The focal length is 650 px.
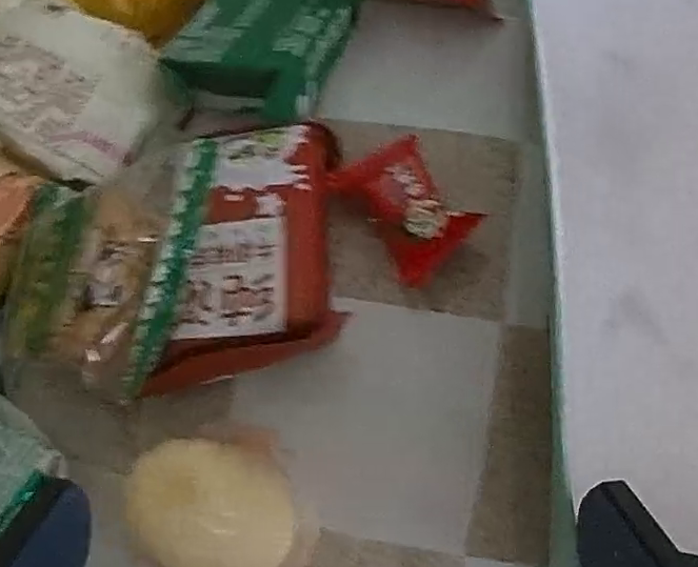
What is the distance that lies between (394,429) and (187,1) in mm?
173

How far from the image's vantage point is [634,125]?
0.191 metres

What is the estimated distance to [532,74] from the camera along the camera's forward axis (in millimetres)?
207

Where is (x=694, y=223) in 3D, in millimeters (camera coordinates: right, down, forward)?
(103, -18, 174)

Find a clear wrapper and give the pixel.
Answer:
(210,528)

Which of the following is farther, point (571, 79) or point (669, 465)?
point (571, 79)

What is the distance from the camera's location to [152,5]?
20.9cm

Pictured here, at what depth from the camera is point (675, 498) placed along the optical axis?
0.142 meters

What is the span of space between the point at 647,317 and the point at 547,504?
2.27 inches

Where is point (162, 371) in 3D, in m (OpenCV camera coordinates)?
(-0.043, 0.021, 0.145)

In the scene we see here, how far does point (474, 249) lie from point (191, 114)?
0.105 meters

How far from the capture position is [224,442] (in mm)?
162

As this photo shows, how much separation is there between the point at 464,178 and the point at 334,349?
0.066 meters

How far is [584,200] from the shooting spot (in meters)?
0.180

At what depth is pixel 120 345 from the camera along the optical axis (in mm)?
136

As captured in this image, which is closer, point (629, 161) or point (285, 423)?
point (285, 423)

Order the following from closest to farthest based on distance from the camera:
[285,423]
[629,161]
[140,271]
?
[140,271] → [285,423] → [629,161]

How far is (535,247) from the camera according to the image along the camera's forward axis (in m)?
0.178
